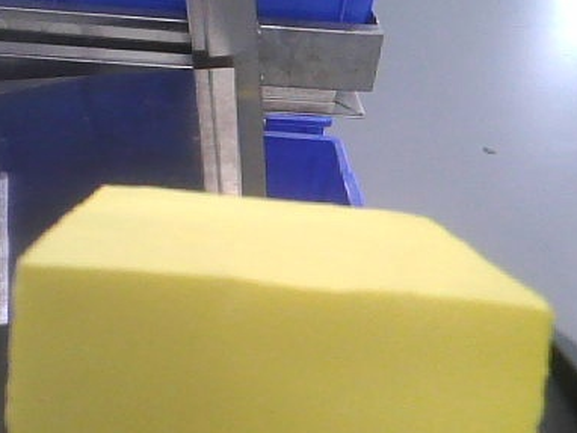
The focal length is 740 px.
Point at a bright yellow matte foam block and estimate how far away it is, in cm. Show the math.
Location: (249, 376)
Endpoints: (11, 368), (540, 389)
Size in pixels = √((540 − 11)² + (389 − 368)²) = 529 px
Physical size ≈ 5.4 cm
Depth = focal length × physical size ÷ size in pixels = 740 × 5.4 ÷ 529 = 7.6 cm
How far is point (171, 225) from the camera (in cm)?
8.8
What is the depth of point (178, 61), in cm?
71.6
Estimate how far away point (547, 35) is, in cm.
231.5
